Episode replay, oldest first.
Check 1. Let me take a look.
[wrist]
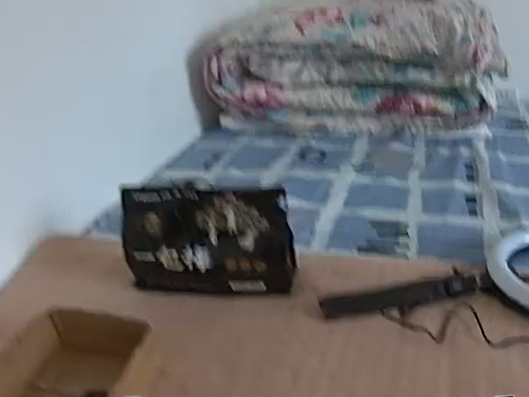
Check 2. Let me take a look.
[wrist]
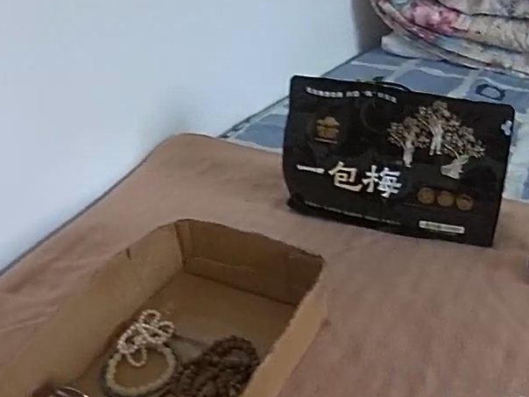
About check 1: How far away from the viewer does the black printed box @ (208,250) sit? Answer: 69.5 cm.
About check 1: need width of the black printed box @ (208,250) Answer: 14.4 cm.
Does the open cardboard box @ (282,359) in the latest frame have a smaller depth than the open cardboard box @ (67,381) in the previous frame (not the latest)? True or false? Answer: True.
